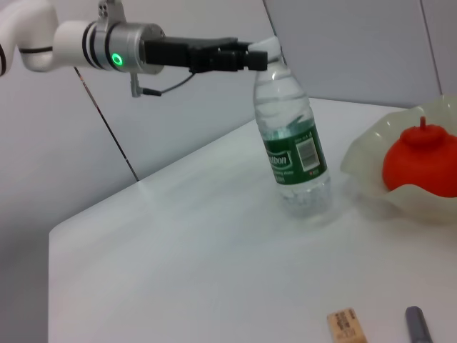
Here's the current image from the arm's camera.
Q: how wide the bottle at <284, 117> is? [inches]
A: It measures about 2.3 in.
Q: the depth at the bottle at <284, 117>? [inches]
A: I'd say 17.8 in.
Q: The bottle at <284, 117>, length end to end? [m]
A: It measures roughly 0.200 m.
